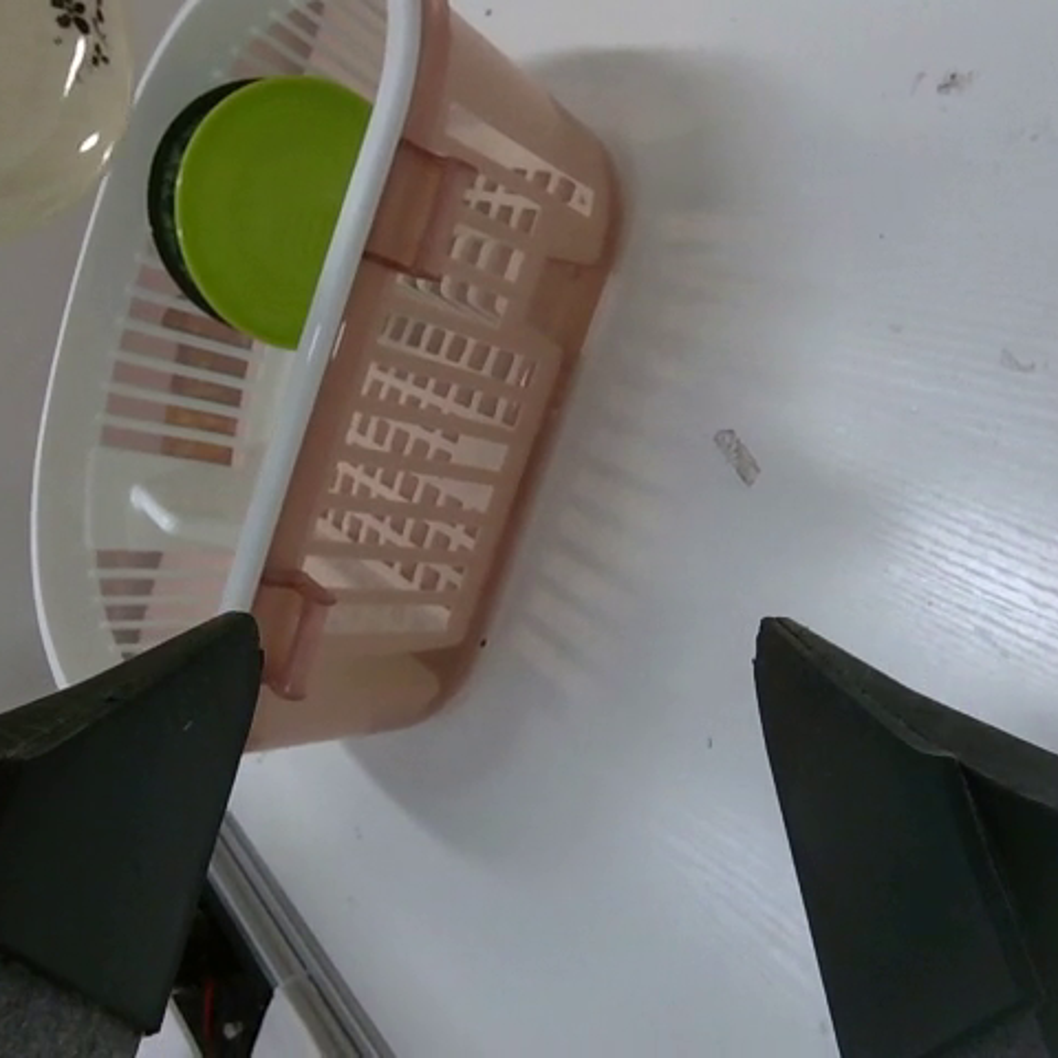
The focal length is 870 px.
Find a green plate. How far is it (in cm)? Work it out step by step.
Pixel: (270, 159)
Endpoints: (220, 313), (295, 78)
Span in pixels = √((295 - 220)² + (313 - 78)²) = 247 px
Physical span ≈ 13.5 cm
Depth = focal length × physical span / span in pixels = 870 × 13.5 / 247 = 47.6 cm
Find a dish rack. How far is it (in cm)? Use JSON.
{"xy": [333, 486], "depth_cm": 35.9}
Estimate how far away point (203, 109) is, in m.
0.490
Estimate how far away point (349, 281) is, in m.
0.326
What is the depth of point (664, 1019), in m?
0.370
